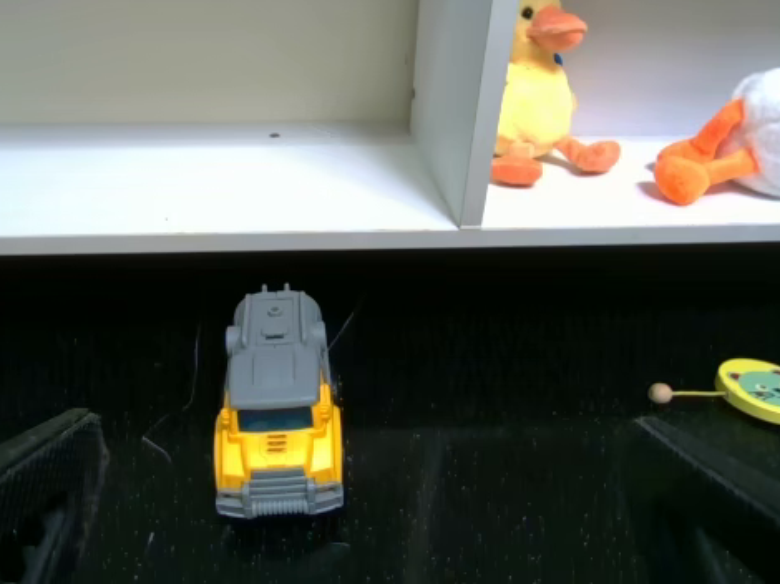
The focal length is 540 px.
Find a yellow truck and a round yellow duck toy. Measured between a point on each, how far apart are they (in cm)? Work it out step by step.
Yellow truck: at (279, 442), depth ~ 23.0 cm
Round yellow duck toy: at (536, 97), depth ~ 34.4 cm
Offset across the image ~ 24.4 cm
Depth offset = 34.4 - 23.0 = 11.4 cm
Straight-line distance = sqrt(offset across the image**2 + depth offset**2) = sqrt(24.4**2 + 11.4**2) = 26.9 cm
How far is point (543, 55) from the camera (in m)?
0.344
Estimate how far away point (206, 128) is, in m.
0.444
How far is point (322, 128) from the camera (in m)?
0.445
